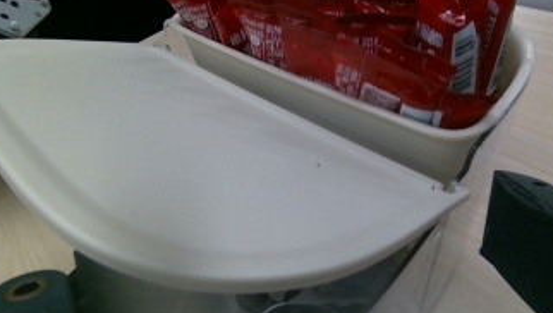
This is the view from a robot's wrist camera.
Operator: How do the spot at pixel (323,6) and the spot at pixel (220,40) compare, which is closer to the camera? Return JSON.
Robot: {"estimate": "spot at pixel (323,6)"}
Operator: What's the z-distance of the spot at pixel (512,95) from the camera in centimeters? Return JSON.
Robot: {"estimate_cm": 10.7}
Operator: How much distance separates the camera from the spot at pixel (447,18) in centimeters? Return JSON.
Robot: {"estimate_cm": 11.1}
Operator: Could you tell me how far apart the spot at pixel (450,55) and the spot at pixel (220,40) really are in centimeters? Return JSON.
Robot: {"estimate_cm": 9.8}
